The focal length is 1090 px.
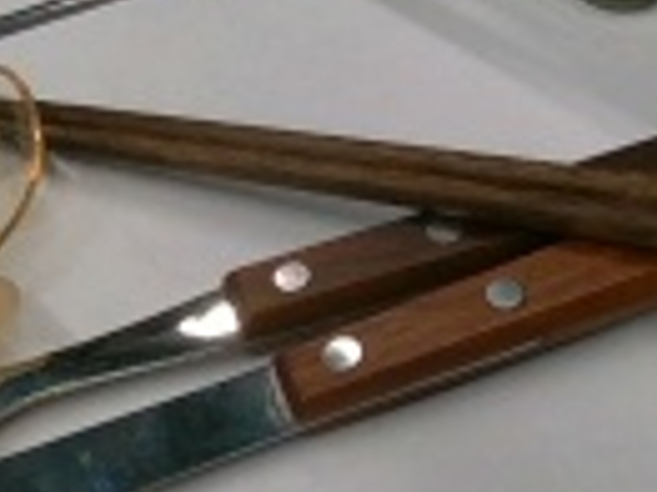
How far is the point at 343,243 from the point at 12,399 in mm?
58

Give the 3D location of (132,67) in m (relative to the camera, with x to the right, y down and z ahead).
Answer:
(-0.041, -0.038, 0.233)

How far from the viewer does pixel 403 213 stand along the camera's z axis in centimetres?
19.5

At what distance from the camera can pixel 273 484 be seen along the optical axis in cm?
16.0

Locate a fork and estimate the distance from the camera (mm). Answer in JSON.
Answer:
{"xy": [102, 363], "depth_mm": 175}

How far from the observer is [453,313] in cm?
16.5

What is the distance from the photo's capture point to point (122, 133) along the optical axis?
0.675ft

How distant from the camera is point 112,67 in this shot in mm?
234

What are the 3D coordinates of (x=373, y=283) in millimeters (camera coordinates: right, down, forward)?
(7, 6, 174)

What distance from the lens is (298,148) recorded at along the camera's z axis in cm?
19.0

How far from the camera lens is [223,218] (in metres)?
0.199

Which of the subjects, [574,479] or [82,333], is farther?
[82,333]

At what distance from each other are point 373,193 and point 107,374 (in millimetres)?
53

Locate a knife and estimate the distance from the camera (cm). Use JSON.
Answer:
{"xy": [378, 363], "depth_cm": 16.1}

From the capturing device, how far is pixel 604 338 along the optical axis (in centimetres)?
17.3

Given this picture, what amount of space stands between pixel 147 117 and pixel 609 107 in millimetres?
88
